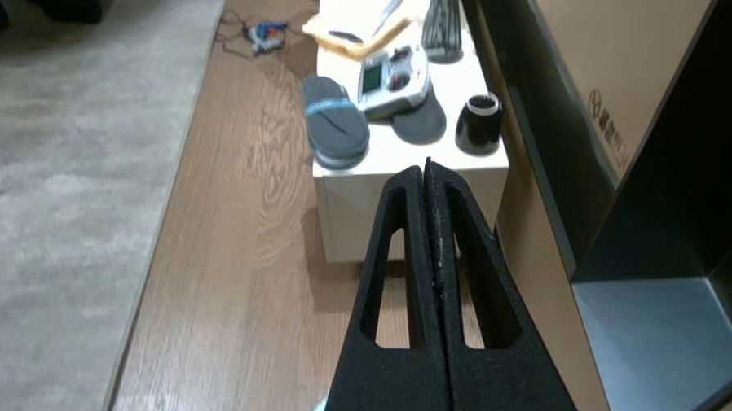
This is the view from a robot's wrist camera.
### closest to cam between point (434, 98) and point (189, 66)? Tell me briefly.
Closer: point (434, 98)

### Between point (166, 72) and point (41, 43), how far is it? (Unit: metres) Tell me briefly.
It comes to 0.55 metres.

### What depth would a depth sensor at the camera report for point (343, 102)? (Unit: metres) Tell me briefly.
Point (343, 102) sits about 1.05 metres away.

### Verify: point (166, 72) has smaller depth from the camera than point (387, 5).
nope

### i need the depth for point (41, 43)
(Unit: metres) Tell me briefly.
I'd estimate 1.98 metres.

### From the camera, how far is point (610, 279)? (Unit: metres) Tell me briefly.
Depth: 0.86 metres.

